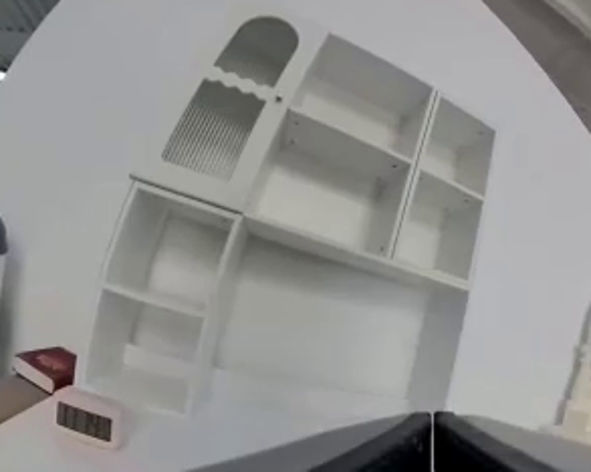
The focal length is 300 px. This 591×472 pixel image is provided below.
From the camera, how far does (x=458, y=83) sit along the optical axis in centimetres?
122.6

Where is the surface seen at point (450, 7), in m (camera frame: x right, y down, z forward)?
(0.723, -1.315, 1.345)

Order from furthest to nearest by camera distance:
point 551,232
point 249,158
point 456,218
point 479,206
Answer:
point 551,232 → point 456,218 → point 479,206 → point 249,158

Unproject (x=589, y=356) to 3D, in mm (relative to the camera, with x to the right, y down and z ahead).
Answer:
(1406, 606, 944)

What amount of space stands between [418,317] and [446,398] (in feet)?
1.14

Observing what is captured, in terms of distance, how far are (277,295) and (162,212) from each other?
17.39 inches

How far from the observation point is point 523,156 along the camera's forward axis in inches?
46.53

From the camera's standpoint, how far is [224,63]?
0.86m

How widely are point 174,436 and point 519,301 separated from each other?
1.31 m

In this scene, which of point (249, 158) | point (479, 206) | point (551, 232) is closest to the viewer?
point (249, 158)

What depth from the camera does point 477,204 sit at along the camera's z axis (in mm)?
908

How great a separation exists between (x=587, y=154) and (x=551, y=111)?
381mm

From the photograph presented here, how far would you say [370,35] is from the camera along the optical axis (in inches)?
48.63

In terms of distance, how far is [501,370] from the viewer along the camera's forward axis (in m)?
0.99

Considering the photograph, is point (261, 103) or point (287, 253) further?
point (287, 253)

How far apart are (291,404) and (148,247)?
0.65 metres

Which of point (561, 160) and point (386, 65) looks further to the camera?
point (561, 160)

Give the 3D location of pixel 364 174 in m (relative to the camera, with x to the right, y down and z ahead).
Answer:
(0.229, -0.219, 1.055)

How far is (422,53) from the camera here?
124.3cm

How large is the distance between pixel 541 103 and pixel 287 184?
58.68 inches

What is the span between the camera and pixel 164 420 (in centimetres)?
66.2

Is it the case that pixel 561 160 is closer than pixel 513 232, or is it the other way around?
pixel 513 232

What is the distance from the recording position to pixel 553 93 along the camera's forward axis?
4.299ft
